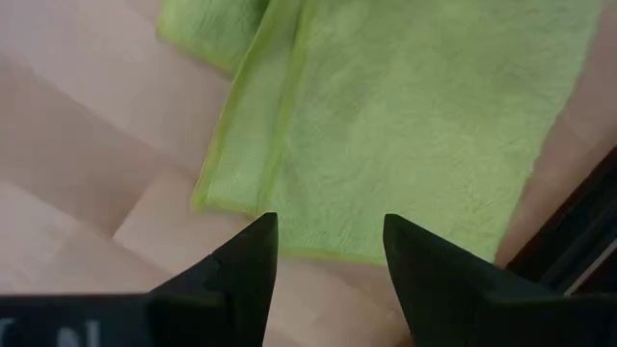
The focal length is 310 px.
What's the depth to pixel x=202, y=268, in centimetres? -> 6.7 centimetres
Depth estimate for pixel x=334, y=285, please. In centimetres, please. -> 17.0 centimetres
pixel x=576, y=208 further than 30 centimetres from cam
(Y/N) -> N
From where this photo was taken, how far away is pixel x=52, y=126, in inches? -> 5.2 inches
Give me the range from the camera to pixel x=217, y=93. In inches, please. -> 5.4 inches
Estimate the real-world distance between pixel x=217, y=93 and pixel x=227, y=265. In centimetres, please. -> 9.2 centimetres
